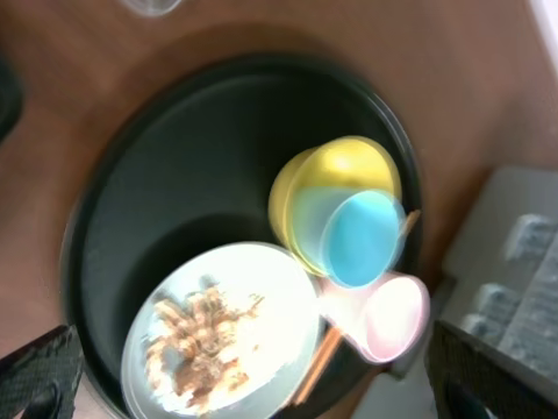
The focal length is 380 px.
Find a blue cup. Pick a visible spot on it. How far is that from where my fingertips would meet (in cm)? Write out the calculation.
Where the fingertips would meet: at (253, 344), depth ≈ 9.5 cm
Blue cup: at (347, 220), depth ≈ 30.3 cm
Forward = object depth - fingertip depth = 30.3 - 9.5 = 20.8 cm
Right of the fingertips ≈ 7.3 cm
Down from the fingertips ≈ -2.6 cm
Straight-line distance = √(forward² + right² + down²) = √(20.8² + 7.3² + (-2.6)²) = 22.2 cm
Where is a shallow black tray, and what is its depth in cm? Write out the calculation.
Location: (174, 199)
Opposite edges: (65, 310), (372, 93)
Size in pixels = √((372 - 65)² + (310 - 93)²) = 376 px
True size ≈ 31.5 cm
Distance from the camera = focal length × true size / size in pixels = 380 × 31.5 / 376 = 31.8 cm
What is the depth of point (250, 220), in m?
0.337
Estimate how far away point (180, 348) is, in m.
0.312
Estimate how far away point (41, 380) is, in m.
0.078
